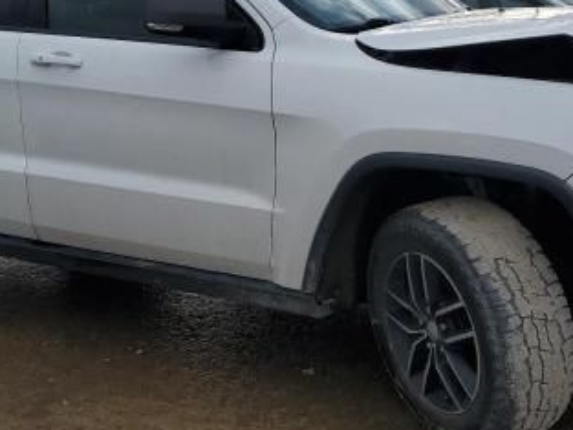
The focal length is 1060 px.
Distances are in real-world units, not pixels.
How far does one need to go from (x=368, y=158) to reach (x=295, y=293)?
0.59 m

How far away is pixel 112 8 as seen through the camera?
3.98 metres

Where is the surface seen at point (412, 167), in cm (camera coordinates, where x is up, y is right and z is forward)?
(15, 39, 325)

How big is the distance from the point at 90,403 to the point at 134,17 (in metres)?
1.42

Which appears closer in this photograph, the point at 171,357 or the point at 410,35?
the point at 410,35

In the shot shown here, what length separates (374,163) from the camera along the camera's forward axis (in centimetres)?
328

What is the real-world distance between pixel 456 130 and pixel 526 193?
0.45 m

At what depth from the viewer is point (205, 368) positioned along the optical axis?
13.8ft

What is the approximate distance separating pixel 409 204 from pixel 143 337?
1.48m

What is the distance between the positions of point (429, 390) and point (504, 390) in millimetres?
398

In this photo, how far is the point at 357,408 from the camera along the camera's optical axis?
3775 mm

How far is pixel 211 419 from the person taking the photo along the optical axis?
3.73 meters

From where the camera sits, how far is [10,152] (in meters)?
4.27

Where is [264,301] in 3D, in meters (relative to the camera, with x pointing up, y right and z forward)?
(-0.30, -0.08, 3.68)

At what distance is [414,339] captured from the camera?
11.3 ft

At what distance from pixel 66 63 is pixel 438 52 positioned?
150 cm

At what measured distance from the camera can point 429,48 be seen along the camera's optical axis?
3203 millimetres

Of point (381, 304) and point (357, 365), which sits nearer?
point (381, 304)

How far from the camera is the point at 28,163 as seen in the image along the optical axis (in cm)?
420

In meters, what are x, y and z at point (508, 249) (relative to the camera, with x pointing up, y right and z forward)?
(-0.10, 0.66, 3.14)

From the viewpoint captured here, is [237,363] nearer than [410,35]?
No
